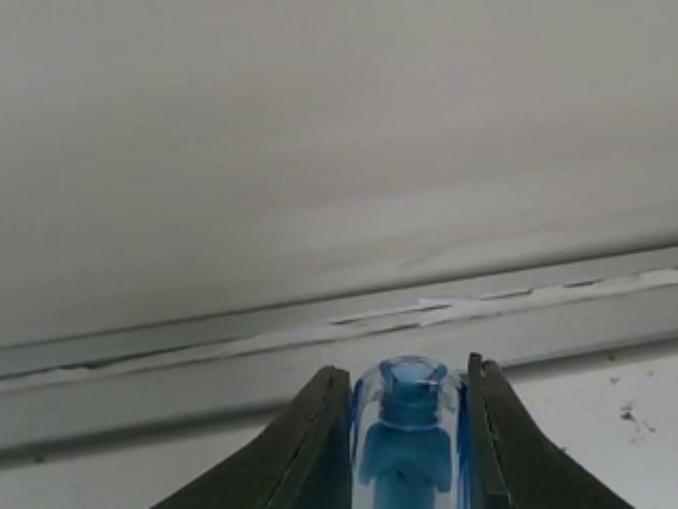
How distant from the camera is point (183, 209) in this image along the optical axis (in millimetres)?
271

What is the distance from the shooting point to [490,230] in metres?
0.324

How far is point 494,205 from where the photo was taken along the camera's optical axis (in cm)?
30.7

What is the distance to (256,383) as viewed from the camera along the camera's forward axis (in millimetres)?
324

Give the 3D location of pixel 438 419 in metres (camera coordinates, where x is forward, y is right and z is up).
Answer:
(0.148, 0.018, -0.029)

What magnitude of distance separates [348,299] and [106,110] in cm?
14.8

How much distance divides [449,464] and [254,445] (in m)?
0.052

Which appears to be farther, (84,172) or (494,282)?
(494,282)

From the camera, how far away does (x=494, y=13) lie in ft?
0.707

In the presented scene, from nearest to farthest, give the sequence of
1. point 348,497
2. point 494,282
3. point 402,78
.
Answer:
point 348,497
point 402,78
point 494,282

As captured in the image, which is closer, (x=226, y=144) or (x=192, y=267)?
(x=226, y=144)

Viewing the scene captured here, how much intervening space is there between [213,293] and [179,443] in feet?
0.186

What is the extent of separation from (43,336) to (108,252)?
0.064 m

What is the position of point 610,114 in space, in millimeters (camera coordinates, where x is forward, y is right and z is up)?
(266, 87, 45)

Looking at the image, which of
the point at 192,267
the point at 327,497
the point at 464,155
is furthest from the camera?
the point at 192,267

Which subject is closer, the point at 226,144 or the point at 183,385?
the point at 226,144

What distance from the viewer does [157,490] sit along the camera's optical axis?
297 mm

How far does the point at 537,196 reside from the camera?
306 millimetres

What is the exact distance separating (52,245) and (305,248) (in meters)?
0.084

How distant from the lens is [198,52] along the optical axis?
211mm

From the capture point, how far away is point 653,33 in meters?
0.232

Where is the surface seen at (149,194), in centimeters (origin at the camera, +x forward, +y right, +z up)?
(26.1, -5.6, 1.8)

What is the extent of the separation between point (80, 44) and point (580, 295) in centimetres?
22.9
